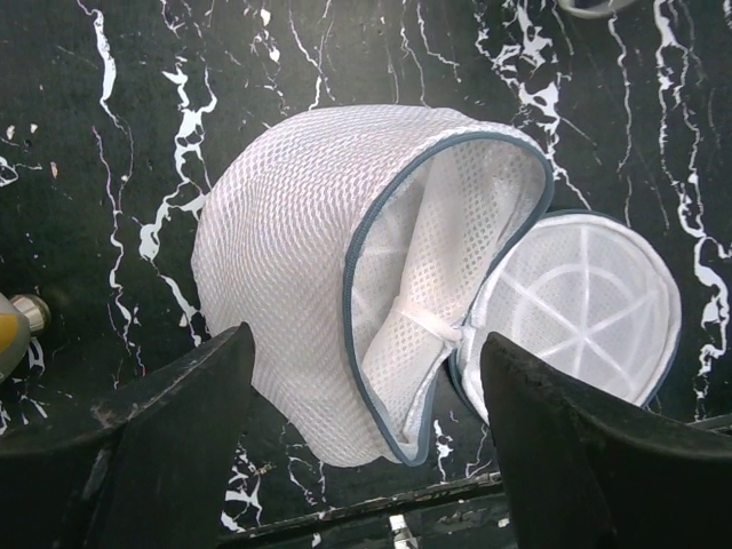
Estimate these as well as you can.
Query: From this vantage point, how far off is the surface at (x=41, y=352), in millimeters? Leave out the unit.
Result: 278
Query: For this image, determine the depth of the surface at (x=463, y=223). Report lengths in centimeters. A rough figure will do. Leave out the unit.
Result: 26
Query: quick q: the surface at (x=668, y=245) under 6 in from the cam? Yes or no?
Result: no
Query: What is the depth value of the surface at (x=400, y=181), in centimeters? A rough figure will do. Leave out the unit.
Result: 17
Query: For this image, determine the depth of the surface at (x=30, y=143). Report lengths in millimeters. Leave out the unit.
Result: 271
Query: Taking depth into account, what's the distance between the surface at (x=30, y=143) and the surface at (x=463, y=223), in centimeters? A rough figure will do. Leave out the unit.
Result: 24
